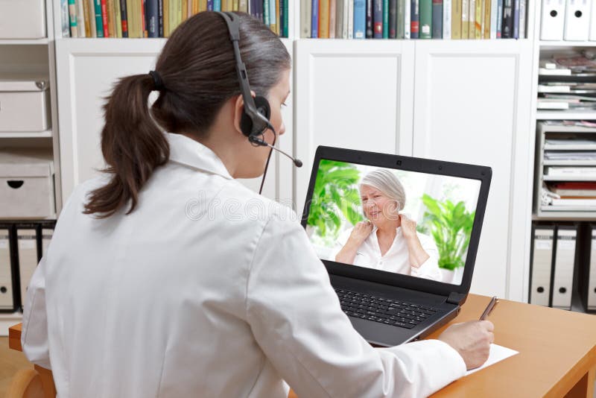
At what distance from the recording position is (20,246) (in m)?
2.90

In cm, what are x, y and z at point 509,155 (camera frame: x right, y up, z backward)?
(79, 16, -278)

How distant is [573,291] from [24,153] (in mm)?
2356

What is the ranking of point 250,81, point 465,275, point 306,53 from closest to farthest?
point 250,81 < point 465,275 < point 306,53

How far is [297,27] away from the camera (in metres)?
2.73

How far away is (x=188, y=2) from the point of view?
2705mm

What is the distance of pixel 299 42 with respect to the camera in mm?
2697

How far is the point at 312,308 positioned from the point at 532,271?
2201 millimetres

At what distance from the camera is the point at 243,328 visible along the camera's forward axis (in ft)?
3.02

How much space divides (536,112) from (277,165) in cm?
99

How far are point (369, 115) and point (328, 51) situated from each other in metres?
0.28

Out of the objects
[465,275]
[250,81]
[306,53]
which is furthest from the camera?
[306,53]

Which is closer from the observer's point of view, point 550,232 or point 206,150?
point 206,150

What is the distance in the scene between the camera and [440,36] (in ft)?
8.97

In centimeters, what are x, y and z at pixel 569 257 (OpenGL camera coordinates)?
(106, -23, -289)

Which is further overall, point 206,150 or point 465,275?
point 465,275

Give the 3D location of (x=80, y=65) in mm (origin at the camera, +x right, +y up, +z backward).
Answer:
(-799, 488, -2711)

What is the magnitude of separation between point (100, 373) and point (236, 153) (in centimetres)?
37

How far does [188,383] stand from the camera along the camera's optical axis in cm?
93

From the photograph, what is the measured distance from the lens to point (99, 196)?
100 centimetres

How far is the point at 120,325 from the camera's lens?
94 centimetres

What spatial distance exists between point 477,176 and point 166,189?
0.72 m

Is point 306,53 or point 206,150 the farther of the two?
point 306,53
